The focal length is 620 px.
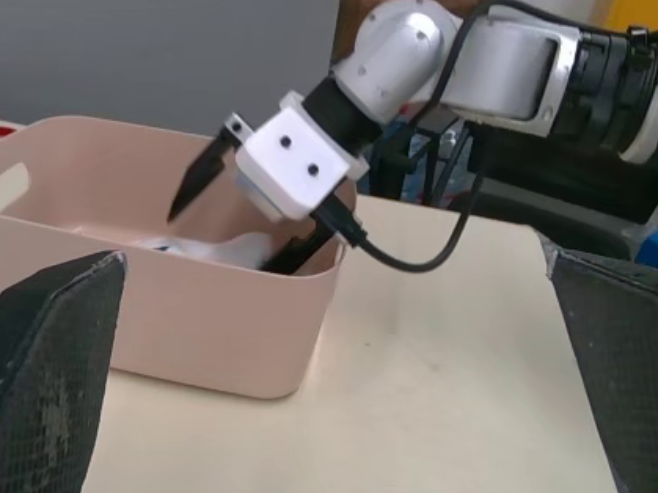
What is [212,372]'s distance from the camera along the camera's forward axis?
363mm

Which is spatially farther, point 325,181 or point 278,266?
point 278,266

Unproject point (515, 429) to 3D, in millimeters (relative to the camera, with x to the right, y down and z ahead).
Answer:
(110, 108, 383)

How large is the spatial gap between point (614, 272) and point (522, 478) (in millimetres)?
303

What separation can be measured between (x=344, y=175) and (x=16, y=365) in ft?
0.942

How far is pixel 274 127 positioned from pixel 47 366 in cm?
27.1

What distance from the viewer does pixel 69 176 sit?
457 mm

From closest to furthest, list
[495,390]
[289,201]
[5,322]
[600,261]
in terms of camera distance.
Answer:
[5,322], [600,261], [289,201], [495,390]

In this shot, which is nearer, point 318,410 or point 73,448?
point 73,448

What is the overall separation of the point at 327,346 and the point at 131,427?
0.140 m

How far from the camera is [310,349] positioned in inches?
14.42

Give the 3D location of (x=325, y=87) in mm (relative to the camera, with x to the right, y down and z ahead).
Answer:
(-2, -89, 343)

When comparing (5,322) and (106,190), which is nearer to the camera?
(5,322)

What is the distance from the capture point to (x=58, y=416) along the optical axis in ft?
0.233

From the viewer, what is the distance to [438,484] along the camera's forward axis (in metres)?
0.342

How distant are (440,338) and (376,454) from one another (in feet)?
0.392

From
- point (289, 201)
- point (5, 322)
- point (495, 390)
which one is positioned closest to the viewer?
point (5, 322)

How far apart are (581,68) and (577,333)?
26.9cm

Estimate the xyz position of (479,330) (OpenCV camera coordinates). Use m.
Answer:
(0.108, 0.060, 0.460)

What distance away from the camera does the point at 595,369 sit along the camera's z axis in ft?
0.300

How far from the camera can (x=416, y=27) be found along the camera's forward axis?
1.066 ft

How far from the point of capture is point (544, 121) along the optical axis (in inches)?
13.23

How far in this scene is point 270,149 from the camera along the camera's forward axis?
0.324 metres
